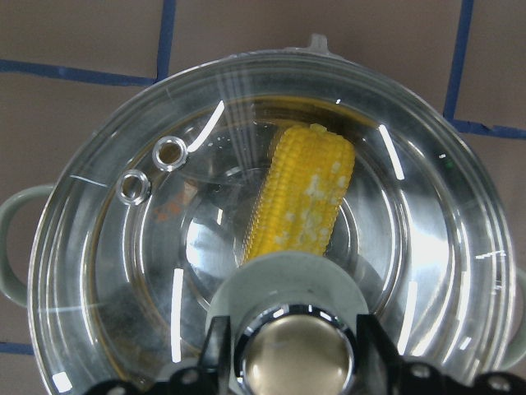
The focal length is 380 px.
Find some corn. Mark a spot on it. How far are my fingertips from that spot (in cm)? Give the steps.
Where the fingertips would meet: pixel (292, 335), depth ≈ 16.0 cm
Corn: pixel (307, 180), depth ≈ 22.8 cm
Ahead = object depth - fingertip depth = 22.8 - 16.0 = 6.8 cm
Right of the fingertips ≈ 1.4 cm
Down from the fingertips ≈ -6.8 cm
Straight-line distance = √(ahead² + right² + down²) = √(6.8² + 1.4² + (-6.8)²) = 9.7 cm
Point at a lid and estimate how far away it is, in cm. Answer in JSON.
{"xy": [145, 222], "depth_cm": 24.1}
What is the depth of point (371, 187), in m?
0.258
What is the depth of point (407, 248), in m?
0.250
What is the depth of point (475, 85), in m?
0.319
